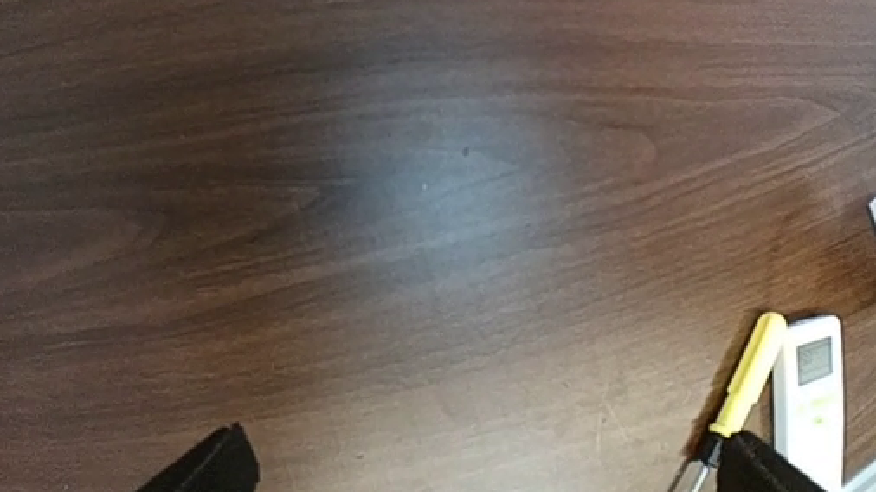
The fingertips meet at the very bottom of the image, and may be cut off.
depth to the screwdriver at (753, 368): 302 millimetres
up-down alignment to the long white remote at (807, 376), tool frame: down 160 millimetres
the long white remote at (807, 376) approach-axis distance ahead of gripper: 169 millimetres
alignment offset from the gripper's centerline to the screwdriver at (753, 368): right 157 millimetres, then down 143 millimetres
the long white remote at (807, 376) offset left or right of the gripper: right 202 millimetres
